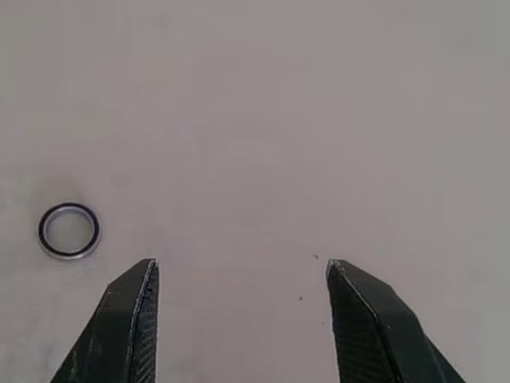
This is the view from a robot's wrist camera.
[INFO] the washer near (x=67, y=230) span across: 0.019 meters
